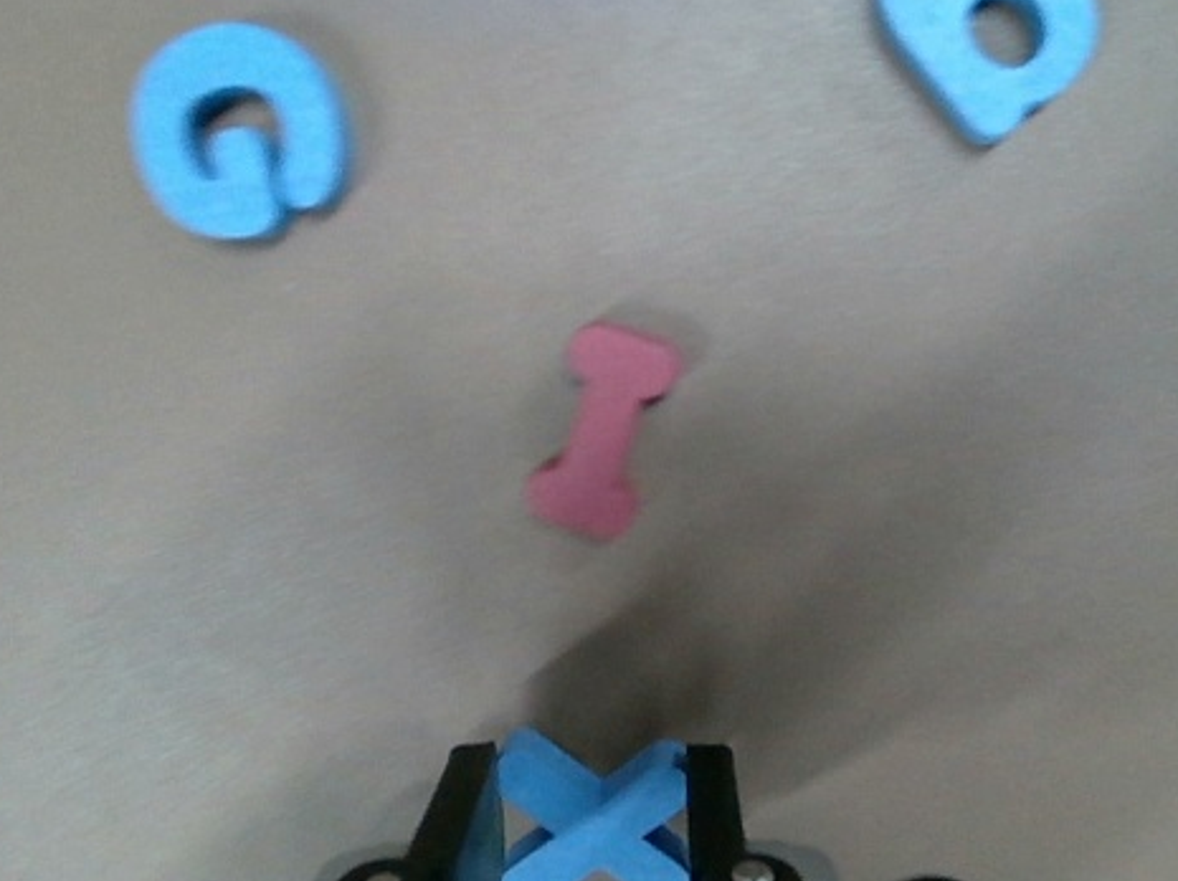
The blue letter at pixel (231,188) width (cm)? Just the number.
3.3

